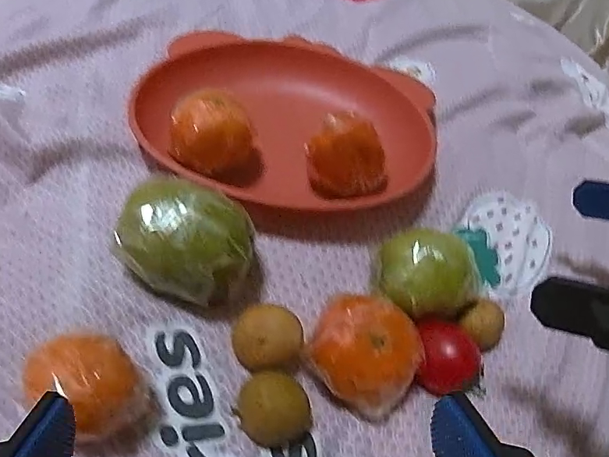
Prompt: Compared with panning left, does panning the camera right carry less or more chance of the red tomato @ (452, 357) blocking the middle of the view?
1: less
2: more
Response: 2

Prompt: If a plate must go to the right of both the red tomato @ (452, 357) and the small yellow fruit @ (266, 335) in the image, which one must it go beside, the small yellow fruit @ (266, 335) or the red tomato @ (452, 357)?
1: the small yellow fruit
2: the red tomato
Response: 2

Prompt: Which way should the green fruit @ (183, 237) slide to reach the nearer side edge of the photo, left or right?
1: left
2: right
Response: 1

